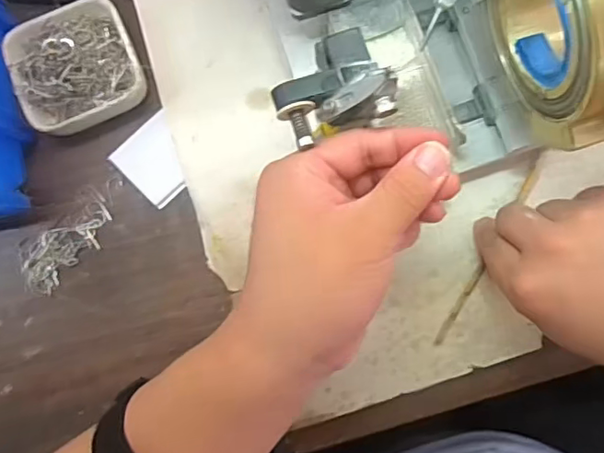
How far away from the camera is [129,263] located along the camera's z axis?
1.317 feet

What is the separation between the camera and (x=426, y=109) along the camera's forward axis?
0.377m

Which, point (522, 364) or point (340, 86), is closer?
point (340, 86)

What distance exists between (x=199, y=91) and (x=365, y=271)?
216mm

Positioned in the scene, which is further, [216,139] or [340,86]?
[216,139]

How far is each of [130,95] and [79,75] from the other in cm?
3.8

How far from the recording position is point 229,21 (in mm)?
412

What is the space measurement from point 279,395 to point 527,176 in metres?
0.235

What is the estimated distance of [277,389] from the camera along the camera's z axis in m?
0.264

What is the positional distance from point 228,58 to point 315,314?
0.762 feet

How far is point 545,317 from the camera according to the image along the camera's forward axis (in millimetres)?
295

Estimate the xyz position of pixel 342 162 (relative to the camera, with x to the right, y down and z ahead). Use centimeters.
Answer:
(2.0, -3.2, 27.5)

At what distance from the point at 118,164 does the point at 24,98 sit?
0.243 feet

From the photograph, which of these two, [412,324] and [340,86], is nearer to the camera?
[340,86]

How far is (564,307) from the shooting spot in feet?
0.942

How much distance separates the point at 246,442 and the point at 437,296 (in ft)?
0.540

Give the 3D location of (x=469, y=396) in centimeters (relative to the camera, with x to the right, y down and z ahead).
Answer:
(11.2, 11.2, 37.9)

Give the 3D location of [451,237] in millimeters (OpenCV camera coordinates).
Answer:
(104, 7, 385)

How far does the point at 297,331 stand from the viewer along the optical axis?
255 mm

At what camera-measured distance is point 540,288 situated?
0.950ft

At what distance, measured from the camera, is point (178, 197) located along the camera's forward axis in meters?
0.401
